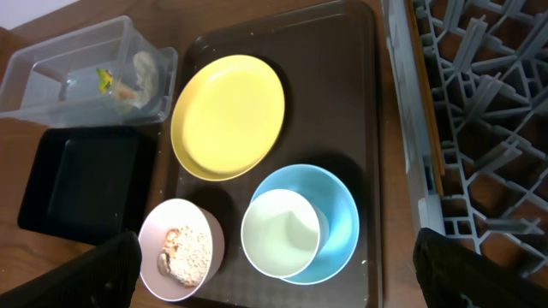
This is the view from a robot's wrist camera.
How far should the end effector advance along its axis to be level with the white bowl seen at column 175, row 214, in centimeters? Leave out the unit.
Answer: 23.3
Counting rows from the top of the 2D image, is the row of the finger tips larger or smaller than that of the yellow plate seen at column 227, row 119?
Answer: larger
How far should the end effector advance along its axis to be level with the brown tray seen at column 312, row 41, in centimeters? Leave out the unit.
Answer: 33.8
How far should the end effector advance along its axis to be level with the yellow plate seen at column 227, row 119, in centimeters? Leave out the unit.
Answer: 31.7
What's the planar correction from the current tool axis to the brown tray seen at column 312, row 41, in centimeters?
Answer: right: 5.5; up: 5.2
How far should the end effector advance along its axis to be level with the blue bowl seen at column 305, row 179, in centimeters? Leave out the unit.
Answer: 20.4
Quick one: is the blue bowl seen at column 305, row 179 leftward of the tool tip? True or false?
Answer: false
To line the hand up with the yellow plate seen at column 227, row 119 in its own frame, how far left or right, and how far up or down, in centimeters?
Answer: left: 6.6; down: 5.3
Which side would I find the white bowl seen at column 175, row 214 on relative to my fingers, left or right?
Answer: left
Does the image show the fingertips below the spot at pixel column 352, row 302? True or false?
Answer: false
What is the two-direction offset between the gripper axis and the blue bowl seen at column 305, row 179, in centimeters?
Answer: right: 3.7; down: 8.8
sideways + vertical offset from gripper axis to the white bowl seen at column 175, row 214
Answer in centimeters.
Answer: left: 13.0; down: 15.9
